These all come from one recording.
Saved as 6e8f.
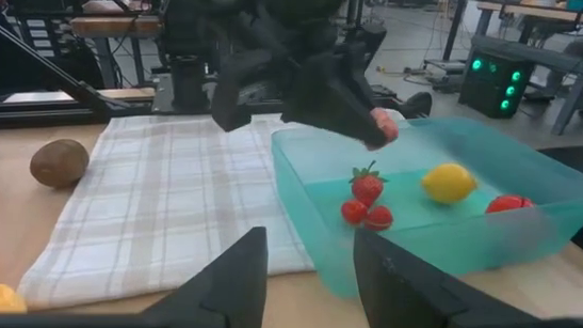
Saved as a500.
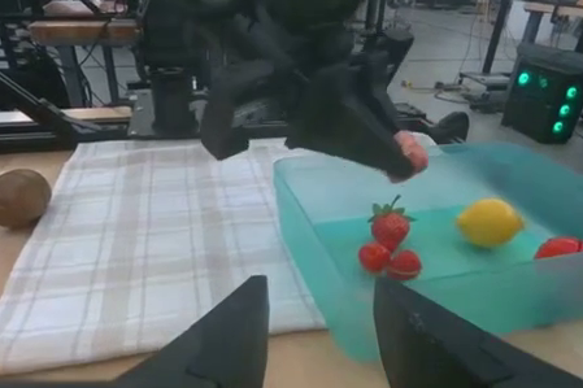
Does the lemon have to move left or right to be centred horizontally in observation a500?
left
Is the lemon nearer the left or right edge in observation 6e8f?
right
